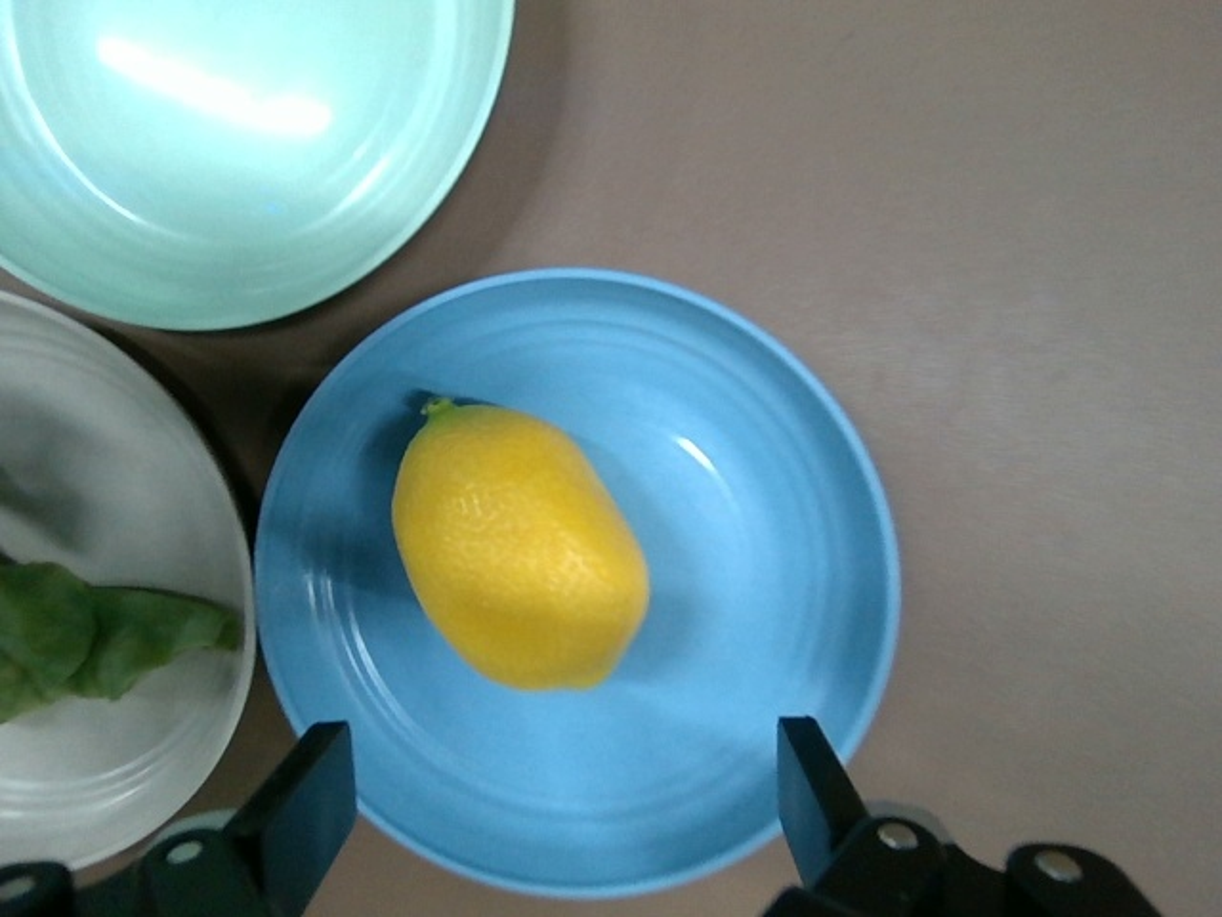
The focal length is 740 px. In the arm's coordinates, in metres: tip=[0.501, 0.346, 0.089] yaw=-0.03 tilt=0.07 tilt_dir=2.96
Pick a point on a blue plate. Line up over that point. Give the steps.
Blue plate: at (697, 457)
Going straight down, the gripper lands at: (582, 671)
Error right in the picture ≈ 0.032 m
Error up in the picture ≈ 0.053 m
Picture right, in the arm's axes = (cos(yaw), sin(yaw)) = (cos(-0.03), sin(-0.03)) = (1.000, -0.030)
Picture up, in the arm's axes = (-sin(yaw), cos(yaw)) = (0.030, 1.000)
Move = error right × picture right + error up × picture up = 0.032 × (1.000, -0.030) + 0.053 × (0.030, 1.000) = (0.034, 0.052) m
Target = tip + move = (0.501, 0.346) + (0.034, 0.052) = (0.535, 0.398) m
Distance to move = √(0.034² + 0.052²) = 0.062 m
Lined up before the move (within 0.02 m)? 0.062 ≥ 0.02, so no
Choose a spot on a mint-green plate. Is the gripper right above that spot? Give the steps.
Mint-green plate: at (212, 98)
Going straight down, the gripper lands at: (582, 671)
Error right in the picture ≈ -0.117 m
Error up in the picture ≈ 0.166 m
Picture right, in the arm's axes = (cos(yaw), sin(yaw)) = (cos(-0.03), sin(-0.03)) = (1.000, -0.030)
Picture up, in the arm's axes = (-sin(yaw), cos(yaw)) = (0.030, 1.000)
Move = error right × picture right + error up × picture up = -0.117 × (1.000, -0.030) + 0.166 × (0.030, 1.000) = (-0.112, 0.170) m
Target = tip + move = (0.501, 0.346) + (-0.112, 0.170) = (0.389, 0.516) m
Distance to move = √((-0.112)² + 0.170²) = 0.204 m
Lined up (within 0.02 m)? 0.204 ≥ 0.02, so no
